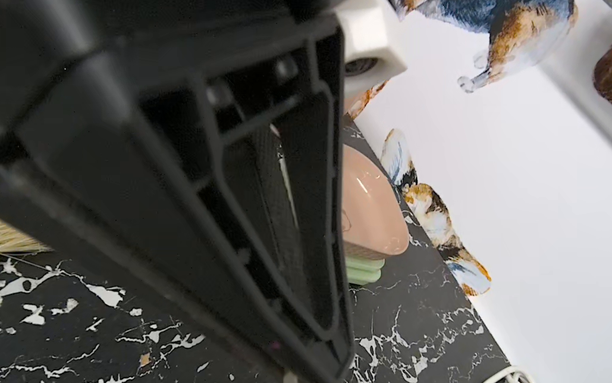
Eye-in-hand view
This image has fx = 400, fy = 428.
Operator: I'm trying to tell which is farther from the camera, the spot at pixel (553, 81) or the spot at pixel (6, 66).
Robot: the spot at pixel (553, 81)
Operator: Guess how far the spot at pixel (90, 321) is from the lens.
Robot: 26 cm
Operator: The spot at pixel (56, 273) — depth?
Robot: 27 cm
Operator: Relative to the spot at pixel (52, 378), how far back does the spot at pixel (590, 188) sit?
Robot: 25 cm
Operator: Find the depth of the spot at pixel (8, 288).
Robot: 25 cm
